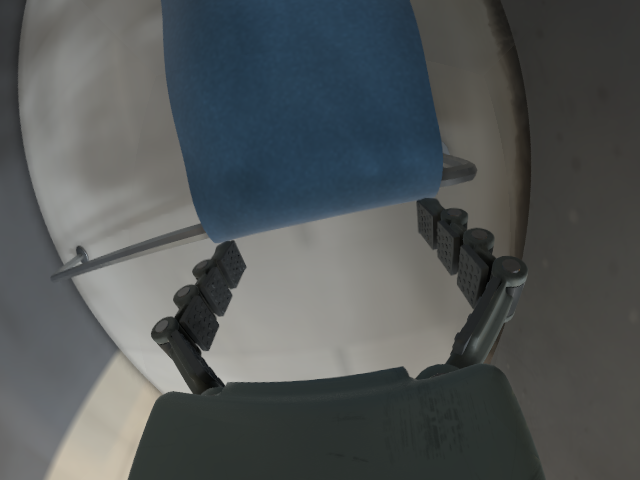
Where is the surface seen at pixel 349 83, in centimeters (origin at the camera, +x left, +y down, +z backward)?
(-1.9, -10.1, -13.3)

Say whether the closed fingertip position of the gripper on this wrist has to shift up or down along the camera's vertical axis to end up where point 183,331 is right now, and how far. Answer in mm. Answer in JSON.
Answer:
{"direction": "down", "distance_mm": 45}

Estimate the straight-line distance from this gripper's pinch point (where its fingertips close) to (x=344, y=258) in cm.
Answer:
19.5

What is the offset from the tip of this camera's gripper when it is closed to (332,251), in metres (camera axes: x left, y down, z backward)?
(-0.014, 0.019, -0.186)

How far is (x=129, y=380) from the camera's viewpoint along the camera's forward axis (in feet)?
1.634

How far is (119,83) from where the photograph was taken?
8.85 inches

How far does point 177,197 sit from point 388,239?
1.009 ft

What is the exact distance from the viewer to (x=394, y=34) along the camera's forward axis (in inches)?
4.58

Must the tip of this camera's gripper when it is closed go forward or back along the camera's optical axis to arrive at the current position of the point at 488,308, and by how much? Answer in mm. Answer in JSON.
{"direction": "back", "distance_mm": 90}

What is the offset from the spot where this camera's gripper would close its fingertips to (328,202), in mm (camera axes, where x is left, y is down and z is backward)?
(-2, -24, -22)

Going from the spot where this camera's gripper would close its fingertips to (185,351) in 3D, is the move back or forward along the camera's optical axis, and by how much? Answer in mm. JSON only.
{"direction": "back", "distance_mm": 76}

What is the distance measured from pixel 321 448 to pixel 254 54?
7.30 inches

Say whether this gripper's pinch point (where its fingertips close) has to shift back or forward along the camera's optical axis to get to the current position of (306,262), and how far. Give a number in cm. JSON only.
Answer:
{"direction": "forward", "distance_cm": 19.5}

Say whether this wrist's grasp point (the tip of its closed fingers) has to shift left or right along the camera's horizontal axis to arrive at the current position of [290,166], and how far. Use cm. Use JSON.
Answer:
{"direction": "left", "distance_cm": 2.3}

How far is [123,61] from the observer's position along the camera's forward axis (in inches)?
8.23

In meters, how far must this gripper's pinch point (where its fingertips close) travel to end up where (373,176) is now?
0.053

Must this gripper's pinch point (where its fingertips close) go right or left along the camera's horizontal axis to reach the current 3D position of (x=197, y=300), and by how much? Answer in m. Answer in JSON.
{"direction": "left", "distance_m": 0.062}

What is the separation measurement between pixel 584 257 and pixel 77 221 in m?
0.819

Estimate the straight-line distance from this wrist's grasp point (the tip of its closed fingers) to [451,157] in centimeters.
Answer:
16.9

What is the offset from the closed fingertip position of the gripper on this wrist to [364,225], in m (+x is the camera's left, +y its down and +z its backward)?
(-0.055, -0.016, -0.168)
